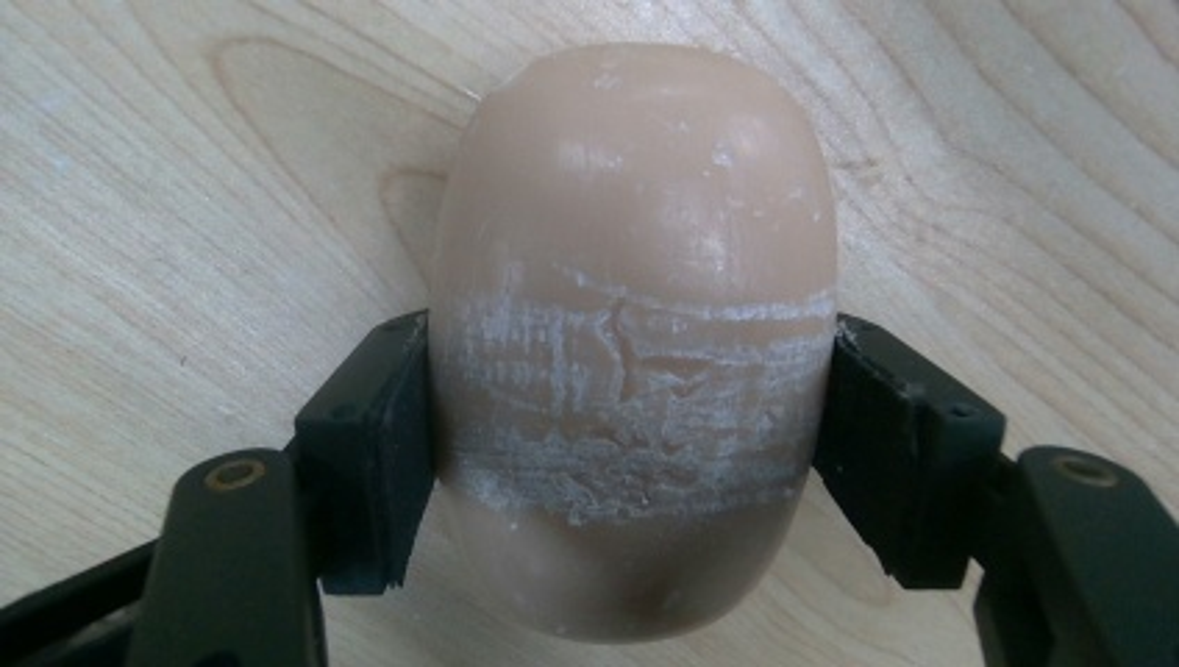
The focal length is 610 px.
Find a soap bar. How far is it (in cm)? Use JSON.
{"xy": [632, 284], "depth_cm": 7.0}
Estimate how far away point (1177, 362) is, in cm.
11.1
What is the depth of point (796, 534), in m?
0.12
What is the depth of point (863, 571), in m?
0.12
